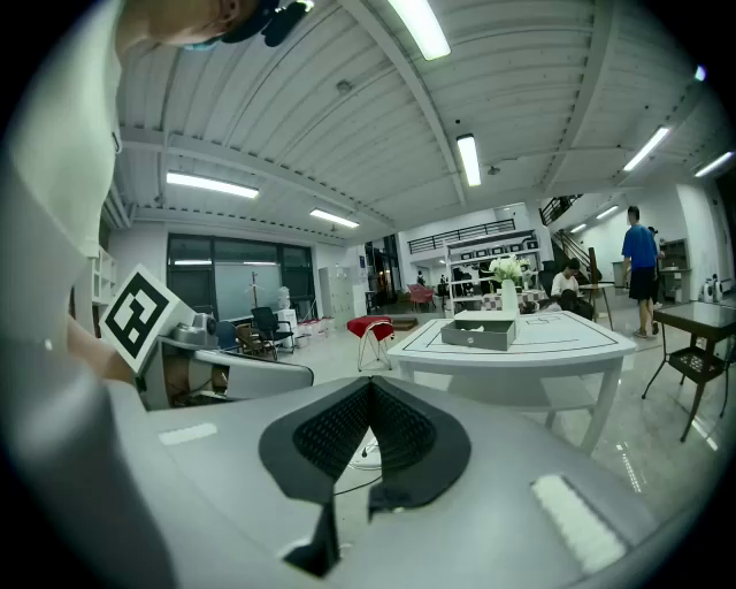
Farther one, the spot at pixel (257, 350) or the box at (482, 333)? spot at pixel (257, 350)
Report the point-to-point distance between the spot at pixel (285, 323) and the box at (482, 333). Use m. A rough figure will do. 3.3
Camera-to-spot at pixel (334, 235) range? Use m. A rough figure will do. 4.5
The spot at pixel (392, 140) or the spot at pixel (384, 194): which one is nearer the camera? spot at pixel (392, 140)
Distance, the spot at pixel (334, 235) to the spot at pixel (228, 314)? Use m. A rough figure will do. 3.1
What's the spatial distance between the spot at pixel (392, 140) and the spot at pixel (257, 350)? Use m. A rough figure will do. 3.6
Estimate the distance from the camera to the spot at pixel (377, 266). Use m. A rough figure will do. 4.8
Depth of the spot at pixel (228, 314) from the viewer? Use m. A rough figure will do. 2.8
